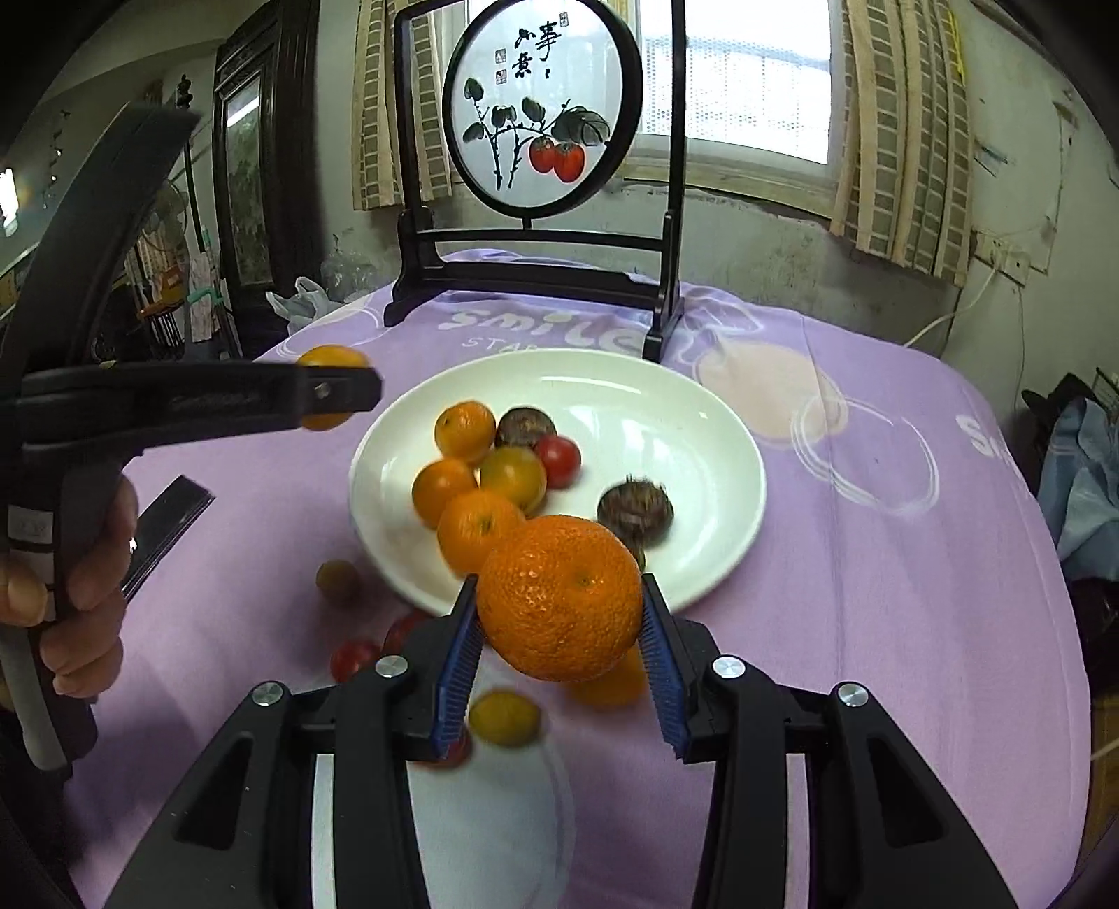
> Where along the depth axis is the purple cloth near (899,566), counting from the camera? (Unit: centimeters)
21.0 centimeters
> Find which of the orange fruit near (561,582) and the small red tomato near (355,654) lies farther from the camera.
the small red tomato
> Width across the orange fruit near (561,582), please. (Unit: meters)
0.042 meters
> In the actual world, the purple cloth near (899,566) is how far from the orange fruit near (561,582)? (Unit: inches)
9.7 inches
